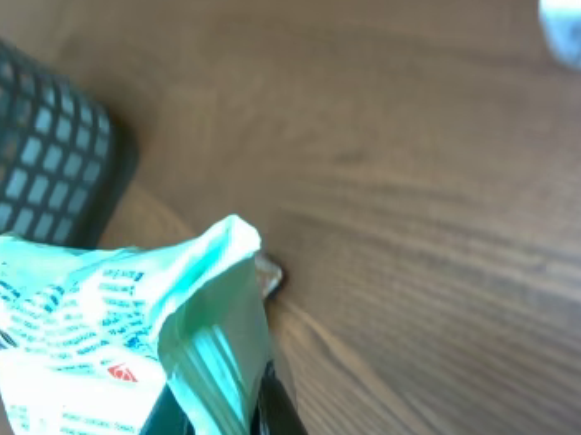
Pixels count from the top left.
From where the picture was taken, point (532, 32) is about 34.3 centimeters away.
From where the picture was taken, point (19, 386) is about 12.9 centimeters away.
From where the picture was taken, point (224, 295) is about 9.2 centimeters away.
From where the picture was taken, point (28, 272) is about 13.5 centimeters away.
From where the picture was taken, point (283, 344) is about 39.4 centimeters away.
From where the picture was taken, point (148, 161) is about 56.5 centimeters away.
